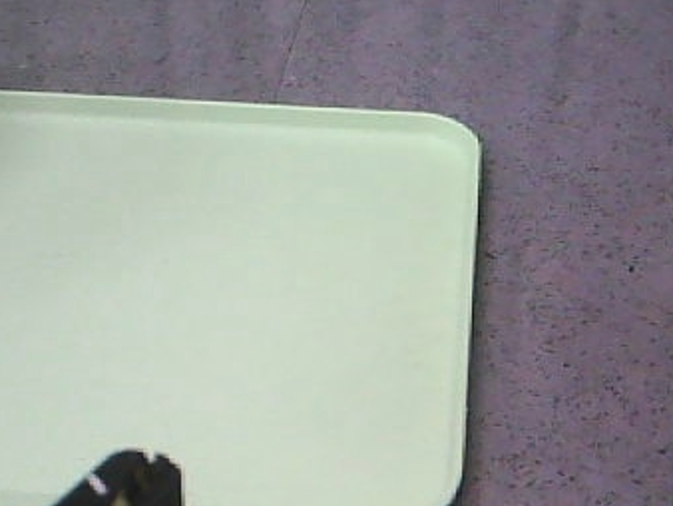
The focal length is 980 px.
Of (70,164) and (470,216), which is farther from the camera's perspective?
(70,164)

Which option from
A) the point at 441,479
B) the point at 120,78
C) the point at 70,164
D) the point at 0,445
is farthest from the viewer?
the point at 120,78

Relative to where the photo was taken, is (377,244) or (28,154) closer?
(377,244)

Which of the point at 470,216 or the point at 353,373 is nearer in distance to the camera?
the point at 353,373

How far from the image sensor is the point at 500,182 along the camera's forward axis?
1.581 ft

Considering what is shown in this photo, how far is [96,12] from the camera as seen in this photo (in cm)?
63.6

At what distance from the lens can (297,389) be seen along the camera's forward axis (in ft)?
1.254

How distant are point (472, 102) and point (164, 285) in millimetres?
209

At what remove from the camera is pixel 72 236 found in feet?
1.507

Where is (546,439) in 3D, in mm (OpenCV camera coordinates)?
(78, 69, 360)

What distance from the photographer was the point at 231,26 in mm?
617

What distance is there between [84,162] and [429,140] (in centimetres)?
17.5

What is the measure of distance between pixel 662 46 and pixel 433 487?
0.350 metres

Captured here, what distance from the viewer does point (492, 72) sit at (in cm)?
56.3

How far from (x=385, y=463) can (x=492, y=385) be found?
0.186ft

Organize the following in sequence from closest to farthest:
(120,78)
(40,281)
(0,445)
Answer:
(0,445) → (40,281) → (120,78)

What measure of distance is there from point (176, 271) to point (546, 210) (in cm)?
17.5

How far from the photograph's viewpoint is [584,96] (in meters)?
0.538

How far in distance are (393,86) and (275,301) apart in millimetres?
187

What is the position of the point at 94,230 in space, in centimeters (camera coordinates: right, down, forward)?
(-11.1, -1.1, 46.1)

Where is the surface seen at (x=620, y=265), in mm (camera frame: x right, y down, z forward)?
(126, 6, 430)

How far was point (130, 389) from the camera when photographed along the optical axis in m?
0.388

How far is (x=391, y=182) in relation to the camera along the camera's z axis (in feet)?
1.583
